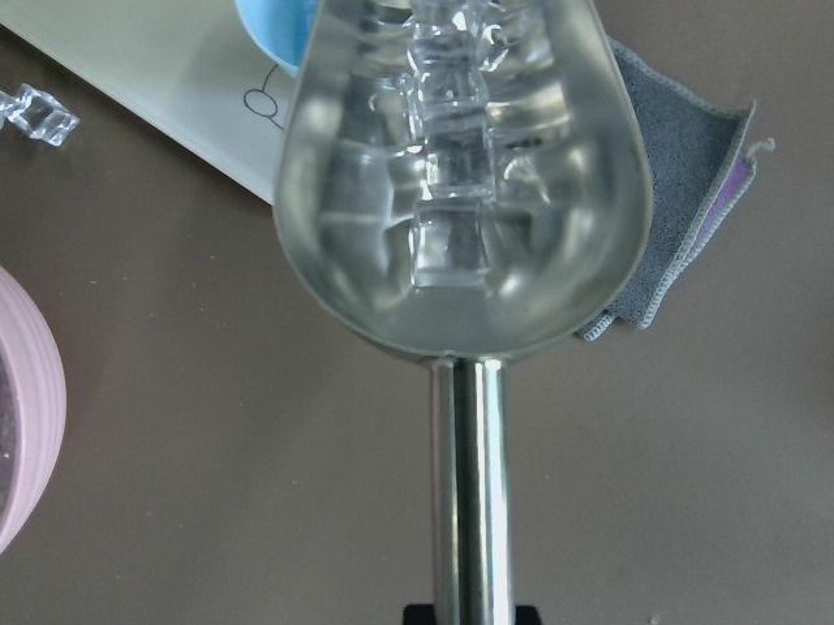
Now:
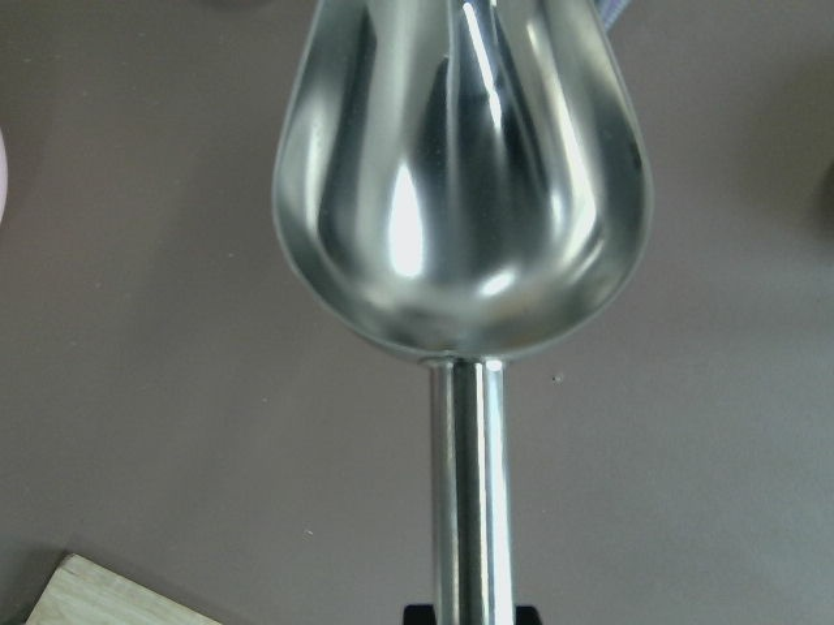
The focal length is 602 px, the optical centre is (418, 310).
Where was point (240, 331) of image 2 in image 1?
[290, 563]
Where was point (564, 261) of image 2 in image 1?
moved
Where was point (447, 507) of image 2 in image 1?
on the gripper
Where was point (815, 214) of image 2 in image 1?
out of view
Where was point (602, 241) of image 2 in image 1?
moved
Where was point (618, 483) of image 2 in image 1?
out of view
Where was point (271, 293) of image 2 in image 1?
[325, 520]
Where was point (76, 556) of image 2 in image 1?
out of view
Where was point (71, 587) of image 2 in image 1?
out of view
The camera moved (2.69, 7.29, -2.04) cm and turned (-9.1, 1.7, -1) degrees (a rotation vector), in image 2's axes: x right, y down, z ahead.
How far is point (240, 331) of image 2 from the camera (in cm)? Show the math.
In image 1: (290, 563)
Lens distortion: small
Corrected for the turn = (290, 563) rotated by (9.1, -1.7, 1) degrees = (275, 456)
Disparity in y = 456 − 331 = 125 px
Pixels from centre = 456 − 310 = 146 px
Depth = (focal length × move down − pixels from centre × move ahead) / disparity = (602 × 7.29 − 146 × (-2.04)) / 125 = (4388.58 − (-297.84)) / 125 = 4686.42 / 125 = 37.5 cm
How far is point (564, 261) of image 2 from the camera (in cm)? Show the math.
In image 1: it moved, so can't triangulate
Depth by eye ≈ 13.0 cm
